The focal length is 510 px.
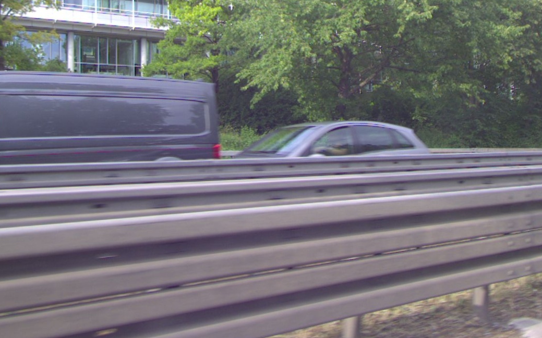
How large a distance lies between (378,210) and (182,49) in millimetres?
22824

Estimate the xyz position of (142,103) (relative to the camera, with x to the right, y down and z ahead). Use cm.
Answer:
(-246, -121, 959)

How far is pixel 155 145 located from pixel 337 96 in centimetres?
1358

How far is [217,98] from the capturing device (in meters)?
10.6

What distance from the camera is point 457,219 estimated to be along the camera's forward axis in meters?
3.55

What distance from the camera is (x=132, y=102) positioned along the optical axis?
9.52 metres

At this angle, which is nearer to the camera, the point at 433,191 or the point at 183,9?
the point at 433,191

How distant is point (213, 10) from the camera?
24.3 metres

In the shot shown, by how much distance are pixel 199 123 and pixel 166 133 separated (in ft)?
2.45

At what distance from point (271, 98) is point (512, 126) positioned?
44.0 ft

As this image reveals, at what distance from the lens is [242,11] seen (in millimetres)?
24057

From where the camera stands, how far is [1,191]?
3.54 metres

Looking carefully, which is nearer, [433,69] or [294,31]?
[294,31]

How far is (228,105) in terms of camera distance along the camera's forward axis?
427 inches

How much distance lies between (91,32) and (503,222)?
34.7 meters

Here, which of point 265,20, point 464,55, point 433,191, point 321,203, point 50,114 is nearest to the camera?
point 321,203

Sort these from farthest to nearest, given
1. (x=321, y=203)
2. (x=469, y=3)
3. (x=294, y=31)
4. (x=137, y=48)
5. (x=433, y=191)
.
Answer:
(x=137, y=48) → (x=469, y=3) → (x=294, y=31) → (x=433, y=191) → (x=321, y=203)

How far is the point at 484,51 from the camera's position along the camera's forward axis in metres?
22.2

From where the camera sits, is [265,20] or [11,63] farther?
[11,63]

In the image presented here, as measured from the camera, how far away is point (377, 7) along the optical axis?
61.2ft

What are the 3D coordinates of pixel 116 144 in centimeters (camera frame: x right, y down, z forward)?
(-289, -45, 938)

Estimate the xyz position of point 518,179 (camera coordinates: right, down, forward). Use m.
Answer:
(1.95, 0.07, 4.31)

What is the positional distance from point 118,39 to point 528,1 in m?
26.9
